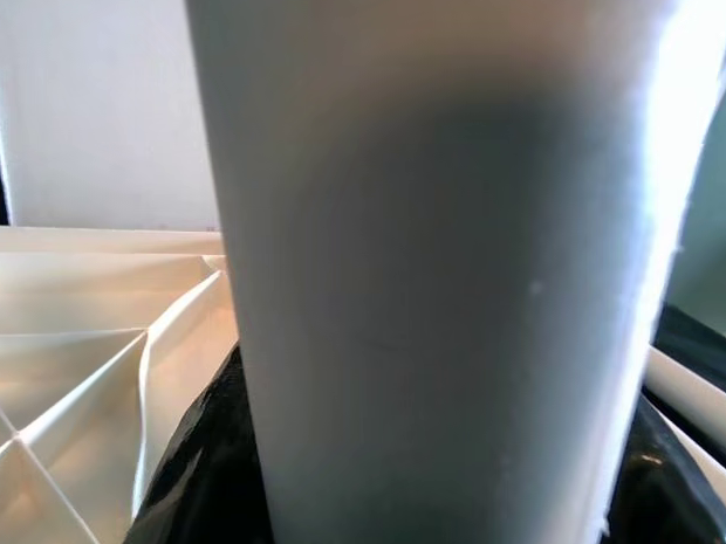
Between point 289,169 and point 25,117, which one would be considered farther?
point 25,117

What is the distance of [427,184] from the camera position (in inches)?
1.84

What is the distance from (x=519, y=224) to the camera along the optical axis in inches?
1.89

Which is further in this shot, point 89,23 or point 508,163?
point 89,23

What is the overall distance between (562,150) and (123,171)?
1.753 feet

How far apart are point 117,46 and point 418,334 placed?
0.530 m

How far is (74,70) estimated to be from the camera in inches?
18.09

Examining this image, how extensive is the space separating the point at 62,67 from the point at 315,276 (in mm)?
533

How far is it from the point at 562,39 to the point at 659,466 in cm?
5.6

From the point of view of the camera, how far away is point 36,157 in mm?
474

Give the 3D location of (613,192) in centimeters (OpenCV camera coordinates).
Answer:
(2.6, -0.8, 5.0)

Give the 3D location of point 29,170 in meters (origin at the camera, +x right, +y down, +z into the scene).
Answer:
(-0.336, -0.103, 0.476)

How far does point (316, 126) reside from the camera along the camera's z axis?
0.047 m

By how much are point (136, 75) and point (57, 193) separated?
0.480 feet

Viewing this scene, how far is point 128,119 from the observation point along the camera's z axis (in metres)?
0.485

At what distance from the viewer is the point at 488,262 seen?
0.160ft

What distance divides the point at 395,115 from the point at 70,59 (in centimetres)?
53.5

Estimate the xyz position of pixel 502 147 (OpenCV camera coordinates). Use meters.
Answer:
(0.014, -0.012, 0.046)

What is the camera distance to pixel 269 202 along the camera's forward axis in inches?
2.05

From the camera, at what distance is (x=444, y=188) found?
4.7cm

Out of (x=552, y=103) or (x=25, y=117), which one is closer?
(x=552, y=103)
